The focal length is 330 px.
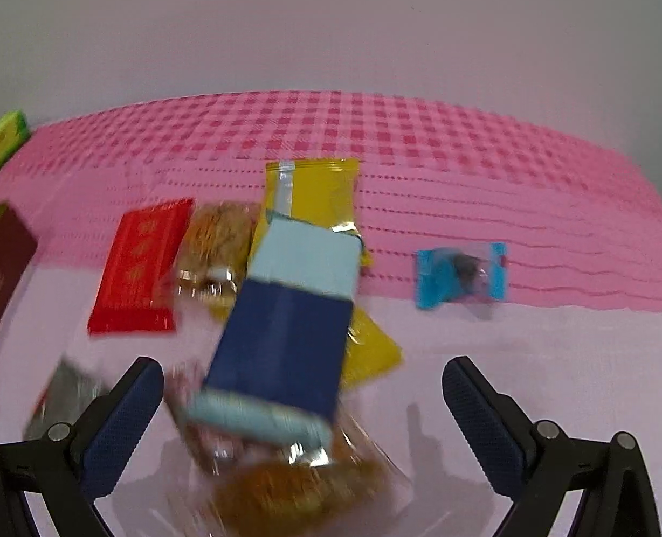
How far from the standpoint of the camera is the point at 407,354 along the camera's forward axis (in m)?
0.170

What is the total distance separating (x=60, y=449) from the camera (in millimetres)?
48

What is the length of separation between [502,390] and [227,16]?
447mm

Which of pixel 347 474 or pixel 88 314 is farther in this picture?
pixel 88 314

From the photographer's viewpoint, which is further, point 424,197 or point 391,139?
point 391,139

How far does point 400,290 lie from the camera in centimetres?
19.5

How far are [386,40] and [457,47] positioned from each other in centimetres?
8.7

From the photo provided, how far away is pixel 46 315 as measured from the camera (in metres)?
0.172

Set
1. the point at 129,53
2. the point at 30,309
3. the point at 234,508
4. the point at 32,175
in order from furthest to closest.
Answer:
the point at 129,53 → the point at 32,175 → the point at 30,309 → the point at 234,508

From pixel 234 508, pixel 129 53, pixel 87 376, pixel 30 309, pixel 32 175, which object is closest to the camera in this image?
pixel 234 508

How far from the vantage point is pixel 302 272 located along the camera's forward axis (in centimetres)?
16.0

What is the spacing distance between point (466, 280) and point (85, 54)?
555mm

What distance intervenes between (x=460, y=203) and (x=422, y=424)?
0.566 ft

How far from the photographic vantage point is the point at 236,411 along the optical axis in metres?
0.111

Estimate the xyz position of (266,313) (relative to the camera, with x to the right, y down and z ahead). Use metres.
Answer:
(-0.028, 0.019, 0.141)

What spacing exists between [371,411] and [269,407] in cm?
6.0

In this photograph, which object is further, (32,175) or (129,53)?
(129,53)

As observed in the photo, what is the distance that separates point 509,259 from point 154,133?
14.77 inches

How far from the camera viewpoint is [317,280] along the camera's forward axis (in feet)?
0.521

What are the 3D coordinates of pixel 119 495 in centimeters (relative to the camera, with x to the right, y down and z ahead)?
(-10.3, 11.6, 11.2)

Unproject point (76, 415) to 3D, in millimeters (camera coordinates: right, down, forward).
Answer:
(-120, 72, 113)

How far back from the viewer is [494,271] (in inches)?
6.98

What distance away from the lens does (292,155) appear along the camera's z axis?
0.281 meters
